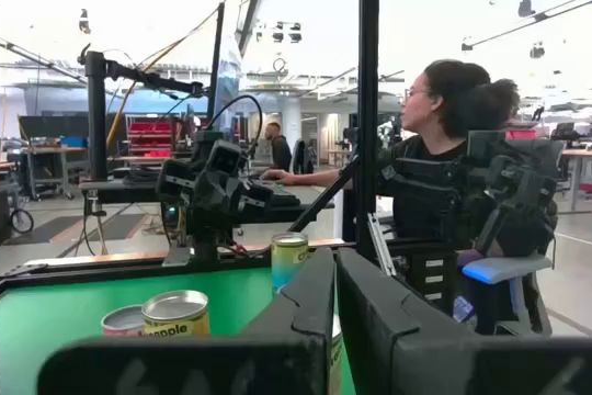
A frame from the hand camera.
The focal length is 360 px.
- Measure the sideways offset of the can located at column 175, row 317 from the jaws.
A) right by 134 millimetres B) left by 134 millimetres
- B
- In the wrist camera image, does the gripper need to move up or down to point straight at the can located at column 175, row 317?
A) down B) up
- A
- How far should the end effector advance along its axis to be level with the can located at column 175, row 317?
A) 90 millimetres B) 189 millimetres C) 397 millimetres D) 43 millimetres
- B
